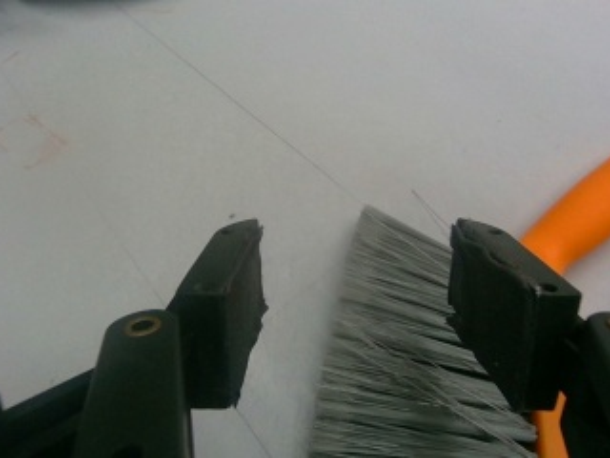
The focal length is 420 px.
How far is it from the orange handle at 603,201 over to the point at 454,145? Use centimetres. ~7.0 centimetres
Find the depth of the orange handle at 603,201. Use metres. ~0.164 metres
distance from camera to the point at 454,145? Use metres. ~0.206 metres
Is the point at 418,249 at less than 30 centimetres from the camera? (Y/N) Y
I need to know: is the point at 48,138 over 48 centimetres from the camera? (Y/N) N
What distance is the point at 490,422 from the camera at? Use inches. ~5.1 inches
